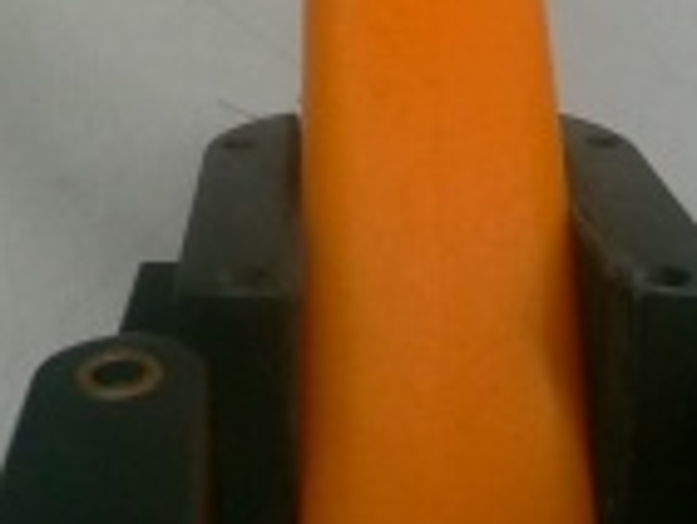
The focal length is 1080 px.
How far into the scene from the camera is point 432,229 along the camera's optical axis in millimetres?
87

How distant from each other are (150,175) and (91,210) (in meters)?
0.013

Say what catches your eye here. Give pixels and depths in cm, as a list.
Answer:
- brush (432, 294): 8.5 cm

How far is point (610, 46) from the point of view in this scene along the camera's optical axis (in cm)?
21.8

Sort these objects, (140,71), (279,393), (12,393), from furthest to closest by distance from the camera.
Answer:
(140,71), (12,393), (279,393)

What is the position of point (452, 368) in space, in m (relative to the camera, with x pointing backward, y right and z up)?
(-0.082, 0.008, -0.008)

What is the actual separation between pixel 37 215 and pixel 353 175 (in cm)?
12.3

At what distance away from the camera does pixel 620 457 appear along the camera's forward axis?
0.080 m

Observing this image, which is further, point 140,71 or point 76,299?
point 140,71

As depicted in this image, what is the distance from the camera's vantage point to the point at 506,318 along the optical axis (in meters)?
0.084

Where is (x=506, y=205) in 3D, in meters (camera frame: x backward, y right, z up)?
(-0.088, 0.013, 0.005)

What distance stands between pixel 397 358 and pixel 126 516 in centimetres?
2.9

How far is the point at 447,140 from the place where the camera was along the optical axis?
90mm

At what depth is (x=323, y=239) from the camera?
0.088 metres

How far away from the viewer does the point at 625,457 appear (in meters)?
0.080

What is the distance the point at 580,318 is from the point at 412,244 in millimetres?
14

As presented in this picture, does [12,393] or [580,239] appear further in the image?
[12,393]

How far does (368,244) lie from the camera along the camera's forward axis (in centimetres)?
8.7
